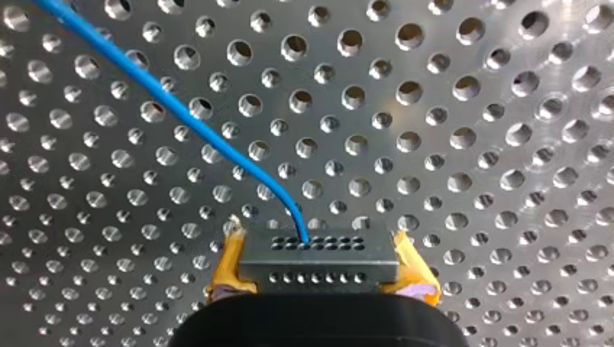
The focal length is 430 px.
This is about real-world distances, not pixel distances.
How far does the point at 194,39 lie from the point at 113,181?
3.11 inches

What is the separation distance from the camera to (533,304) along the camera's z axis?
0.689 ft

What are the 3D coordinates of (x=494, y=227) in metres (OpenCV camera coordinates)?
(0.080, 0.018, 0.188)

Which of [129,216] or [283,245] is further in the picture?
[129,216]

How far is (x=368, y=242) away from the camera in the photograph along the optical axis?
119mm

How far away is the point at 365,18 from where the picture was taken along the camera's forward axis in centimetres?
14.8

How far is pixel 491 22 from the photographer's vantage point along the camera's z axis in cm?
14.5

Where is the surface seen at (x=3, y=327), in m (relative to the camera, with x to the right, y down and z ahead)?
(-0.184, 0.086, 0.262)

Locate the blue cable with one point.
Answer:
(196,120)

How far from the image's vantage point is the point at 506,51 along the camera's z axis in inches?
5.96

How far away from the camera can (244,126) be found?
174 mm

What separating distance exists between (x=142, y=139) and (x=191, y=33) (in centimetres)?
5.3

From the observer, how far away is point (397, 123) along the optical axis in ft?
0.549

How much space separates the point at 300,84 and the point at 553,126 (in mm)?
95

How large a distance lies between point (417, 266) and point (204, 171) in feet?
0.347

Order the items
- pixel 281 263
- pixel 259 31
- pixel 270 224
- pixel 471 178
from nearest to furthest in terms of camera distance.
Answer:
pixel 281 263, pixel 259 31, pixel 471 178, pixel 270 224

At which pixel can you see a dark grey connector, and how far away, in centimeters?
(319, 250), 11.6 centimeters

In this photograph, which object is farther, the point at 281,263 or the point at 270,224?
the point at 270,224

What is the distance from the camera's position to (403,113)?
0.165 meters
